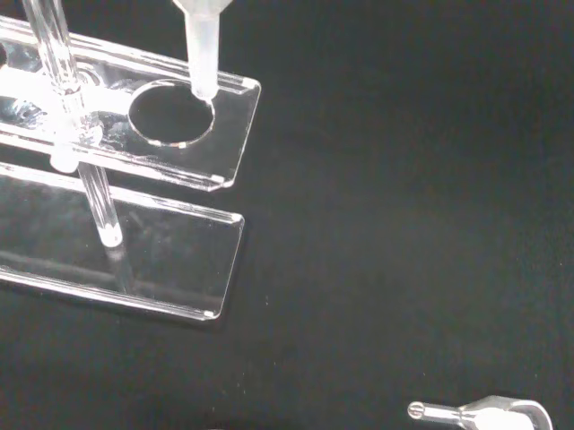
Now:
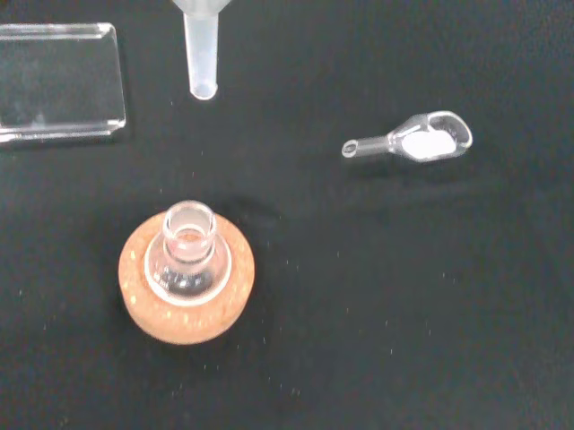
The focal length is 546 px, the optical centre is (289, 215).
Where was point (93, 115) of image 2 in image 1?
[196, 300]
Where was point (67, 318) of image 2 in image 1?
out of view
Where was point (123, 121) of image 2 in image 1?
[217, 314]
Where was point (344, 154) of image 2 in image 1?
[410, 414]
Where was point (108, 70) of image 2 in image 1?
[224, 258]
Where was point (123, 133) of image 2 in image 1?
[214, 323]
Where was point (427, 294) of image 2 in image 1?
out of view
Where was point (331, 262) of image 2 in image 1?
out of view
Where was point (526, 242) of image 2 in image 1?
out of view
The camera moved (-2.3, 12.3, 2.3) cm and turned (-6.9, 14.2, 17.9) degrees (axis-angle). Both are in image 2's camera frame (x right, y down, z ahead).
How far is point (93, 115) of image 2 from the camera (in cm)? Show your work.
In image 1: (196, 300)
Lens distortion: small
Corrected for the turn = (196, 300) rotated by (6.9, -14.2, -17.9) degrees = (75, 285)
Parallax in y = 285 - 115 = 170 px
Pixels from centre = 285 - 215 = 70 px
Depth = (focal length * move down - pixels from centre * move ahead) / parallax = (546 * 12.3 - 70 * 2.3) / 170 = (6715.8 - 161) / 170 = 6554.8 / 170 = 38.6 cm
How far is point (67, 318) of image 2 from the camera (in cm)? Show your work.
In image 1: out of view, so can't triangulate
Depth ≈ 32.2 cm
